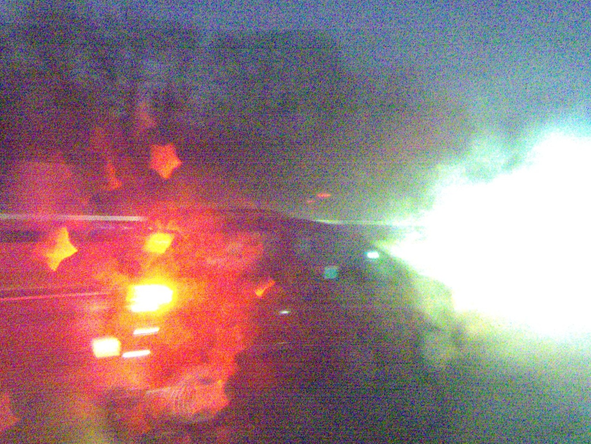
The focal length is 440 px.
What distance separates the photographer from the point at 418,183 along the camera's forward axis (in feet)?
184

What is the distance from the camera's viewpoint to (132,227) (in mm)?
2976

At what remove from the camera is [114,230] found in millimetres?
2908

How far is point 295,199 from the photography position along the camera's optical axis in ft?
149

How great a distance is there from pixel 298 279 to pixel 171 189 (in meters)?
36.5

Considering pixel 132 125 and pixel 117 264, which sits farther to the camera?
pixel 132 125

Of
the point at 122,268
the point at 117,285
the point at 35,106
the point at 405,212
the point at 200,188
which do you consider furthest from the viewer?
the point at 405,212

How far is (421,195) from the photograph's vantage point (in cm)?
5398

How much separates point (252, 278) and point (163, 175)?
1546 inches

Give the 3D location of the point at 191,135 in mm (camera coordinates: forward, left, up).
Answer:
(54726, 13149, 10480)

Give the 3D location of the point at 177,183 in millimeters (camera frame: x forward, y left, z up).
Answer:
(40289, 10972, 3372)

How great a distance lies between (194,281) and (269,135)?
58.9 meters

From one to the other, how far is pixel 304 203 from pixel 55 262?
143 ft

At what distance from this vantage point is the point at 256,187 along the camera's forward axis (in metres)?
44.1

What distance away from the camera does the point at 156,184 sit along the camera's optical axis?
127ft

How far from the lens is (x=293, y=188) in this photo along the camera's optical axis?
153 feet

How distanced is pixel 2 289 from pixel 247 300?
1577 mm

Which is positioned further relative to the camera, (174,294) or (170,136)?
(170,136)

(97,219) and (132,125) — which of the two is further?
(132,125)

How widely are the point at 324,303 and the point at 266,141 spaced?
58.2m

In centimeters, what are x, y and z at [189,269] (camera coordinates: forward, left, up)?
(315, 77, -33)

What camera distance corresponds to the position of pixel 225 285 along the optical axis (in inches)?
123

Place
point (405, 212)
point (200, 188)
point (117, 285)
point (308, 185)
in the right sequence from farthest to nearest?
point (405, 212), point (308, 185), point (200, 188), point (117, 285)
